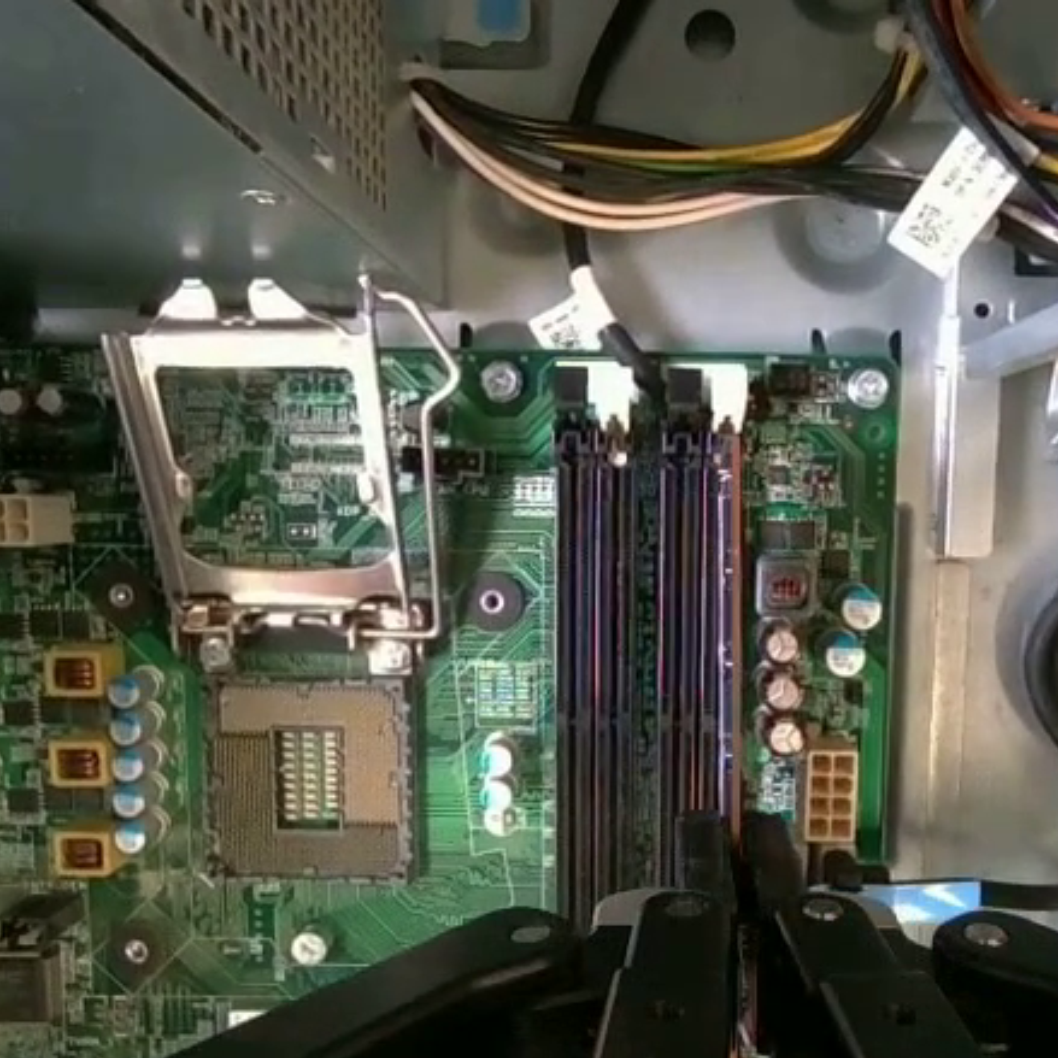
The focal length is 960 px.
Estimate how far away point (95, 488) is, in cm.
18.6
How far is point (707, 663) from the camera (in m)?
0.181
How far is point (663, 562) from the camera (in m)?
0.180
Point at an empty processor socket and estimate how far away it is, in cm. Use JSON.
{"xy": [309, 774], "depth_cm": 19.3}
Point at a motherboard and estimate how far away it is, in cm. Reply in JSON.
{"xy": [184, 941], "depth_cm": 19.7}
